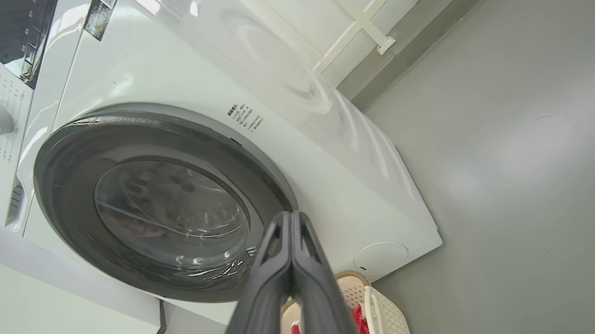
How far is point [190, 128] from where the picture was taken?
15 inches
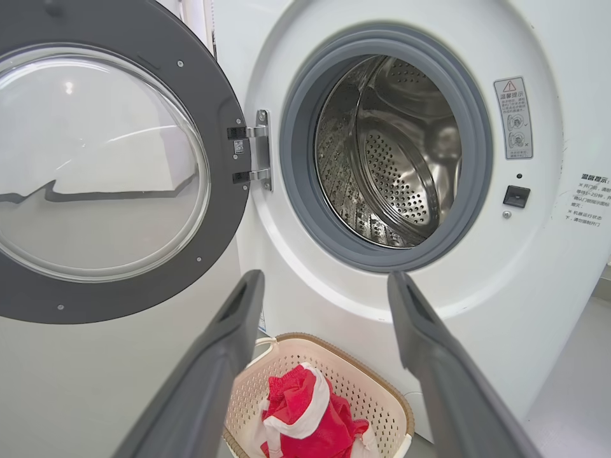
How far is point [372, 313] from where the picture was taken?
21 inches
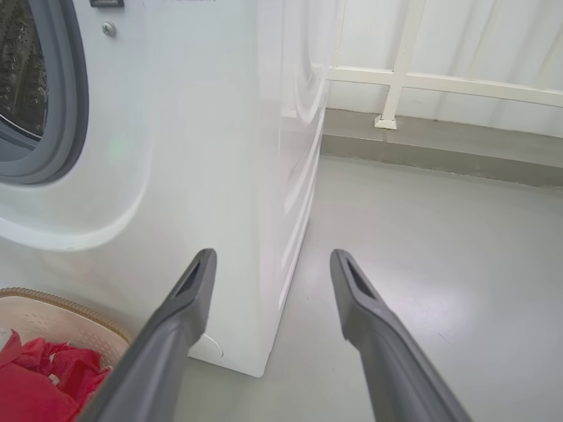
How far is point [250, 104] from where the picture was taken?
7 inches
